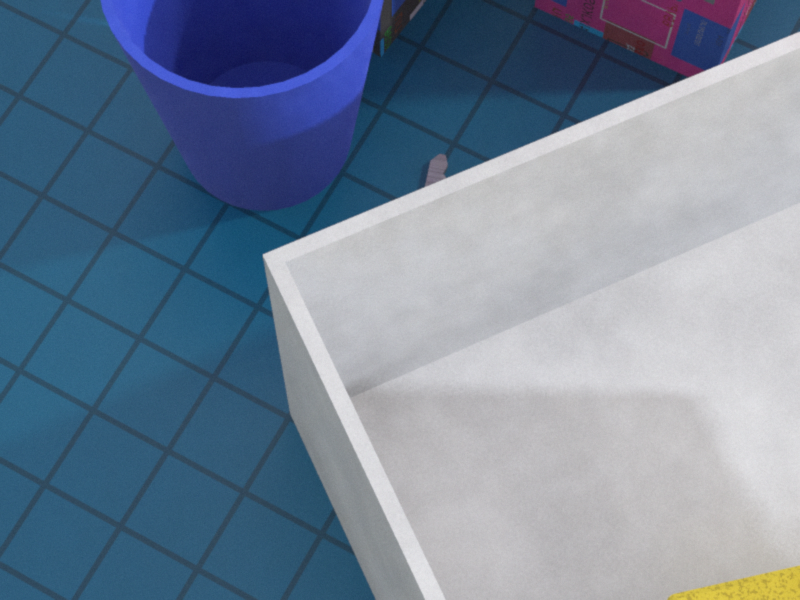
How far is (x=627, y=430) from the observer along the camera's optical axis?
20.20 inches

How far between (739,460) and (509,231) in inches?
4.49

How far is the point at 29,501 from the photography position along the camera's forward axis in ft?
1.663

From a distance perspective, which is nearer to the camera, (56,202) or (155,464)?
(155,464)

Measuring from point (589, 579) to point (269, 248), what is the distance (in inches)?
5.69

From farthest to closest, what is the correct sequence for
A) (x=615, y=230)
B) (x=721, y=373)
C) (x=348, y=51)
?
(x=721, y=373) > (x=615, y=230) > (x=348, y=51)

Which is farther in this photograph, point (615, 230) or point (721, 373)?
point (721, 373)

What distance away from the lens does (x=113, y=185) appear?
0.547 metres

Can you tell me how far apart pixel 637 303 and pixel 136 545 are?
6.71 inches

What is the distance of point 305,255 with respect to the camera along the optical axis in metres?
0.408

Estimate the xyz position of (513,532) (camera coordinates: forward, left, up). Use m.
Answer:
(0.501, -0.034, -0.069)

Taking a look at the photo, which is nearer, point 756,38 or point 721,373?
point 721,373

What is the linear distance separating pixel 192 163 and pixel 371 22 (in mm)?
91

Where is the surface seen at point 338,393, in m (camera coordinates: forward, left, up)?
(0.394, 0.014, -0.022)

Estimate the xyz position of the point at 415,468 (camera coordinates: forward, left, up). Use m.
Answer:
(0.508, -0.005, -0.051)

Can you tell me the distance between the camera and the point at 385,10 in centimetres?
54.2

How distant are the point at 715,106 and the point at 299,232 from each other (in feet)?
0.510

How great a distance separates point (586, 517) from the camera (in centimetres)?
50.3

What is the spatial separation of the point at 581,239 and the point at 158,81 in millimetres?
127

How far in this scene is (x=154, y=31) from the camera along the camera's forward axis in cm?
50.9

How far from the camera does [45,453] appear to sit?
0.513 m

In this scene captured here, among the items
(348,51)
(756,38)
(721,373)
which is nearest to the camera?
(348,51)

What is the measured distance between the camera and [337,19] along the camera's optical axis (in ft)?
1.712
